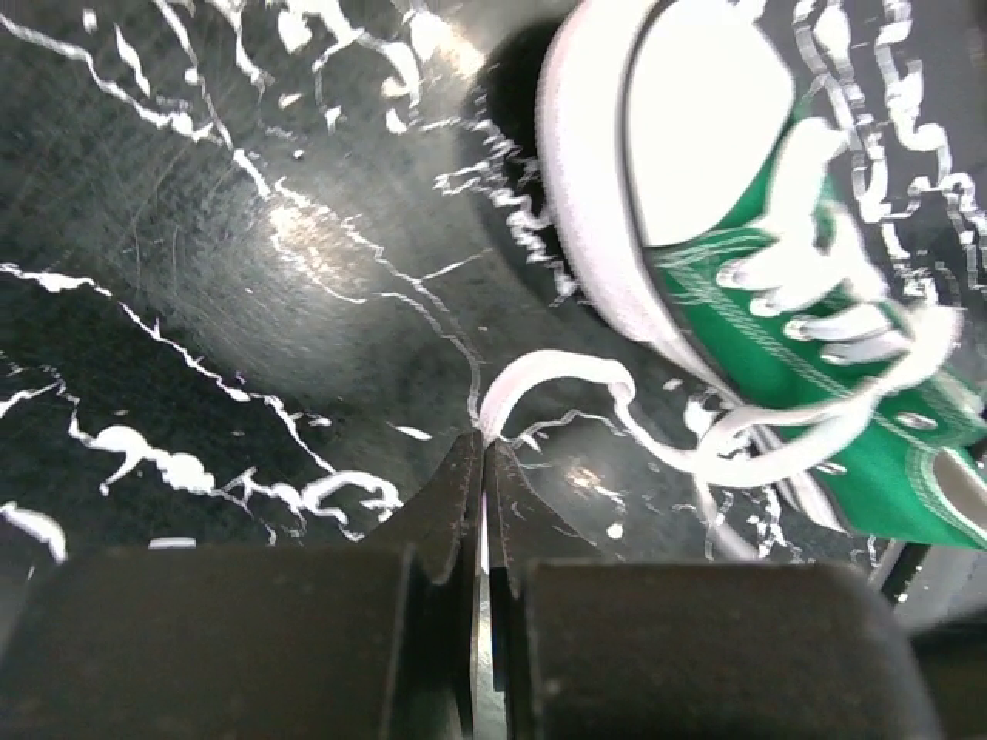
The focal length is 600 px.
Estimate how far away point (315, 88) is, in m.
0.14
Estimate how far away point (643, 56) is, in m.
0.14
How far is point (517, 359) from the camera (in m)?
0.18
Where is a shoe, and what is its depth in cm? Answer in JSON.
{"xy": [714, 247], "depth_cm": 16.2}
